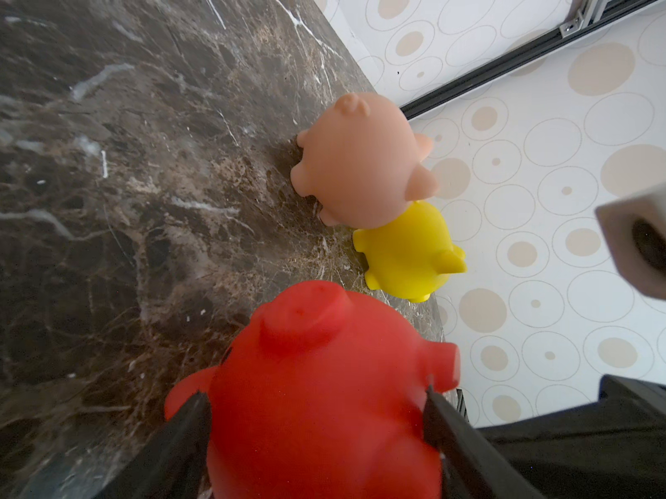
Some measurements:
Q1. For my depth test, please say which of the spot at pixel (208, 189) and the spot at pixel (221, 475) is the farther object. Answer in a sentence.
A1. Of the pair the spot at pixel (208, 189) and the spot at pixel (221, 475), the one farther out is the spot at pixel (208, 189).

Q2. Which one is more in the foreground, the spot at pixel (112, 316) or the spot at pixel (612, 77)? Answer in a sentence.
A2. Out of the spot at pixel (112, 316) and the spot at pixel (612, 77), closest to the camera is the spot at pixel (112, 316).

Q3. Estimate, in the real 3D scene, the distance from the spot at pixel (208, 189) to the spot at pixel (152, 365). Answer in a sentence.
A3. The direct distance between the spot at pixel (208, 189) and the spot at pixel (152, 365) works out to 9.6 centimetres.

